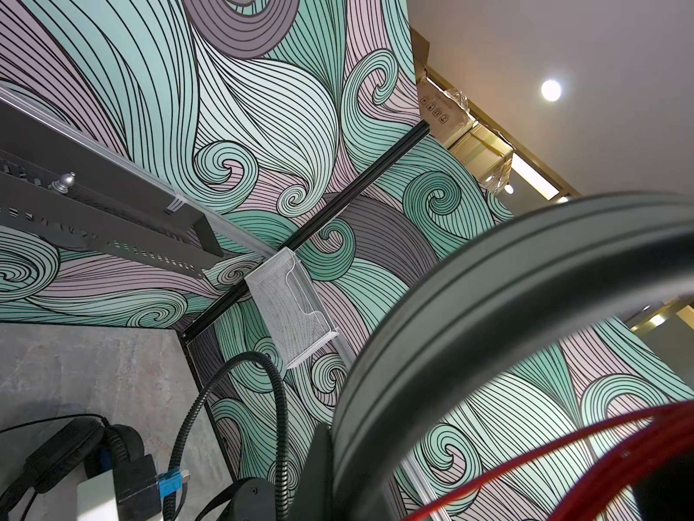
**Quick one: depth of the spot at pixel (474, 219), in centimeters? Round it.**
About 77 cm

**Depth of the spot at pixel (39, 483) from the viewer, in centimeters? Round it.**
About 40 cm

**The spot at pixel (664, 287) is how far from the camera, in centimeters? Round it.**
About 5 cm

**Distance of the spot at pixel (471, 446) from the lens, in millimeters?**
About 660 mm

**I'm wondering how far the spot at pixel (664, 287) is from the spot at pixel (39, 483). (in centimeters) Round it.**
About 68 cm

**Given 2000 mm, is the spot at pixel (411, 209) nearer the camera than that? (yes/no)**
Yes

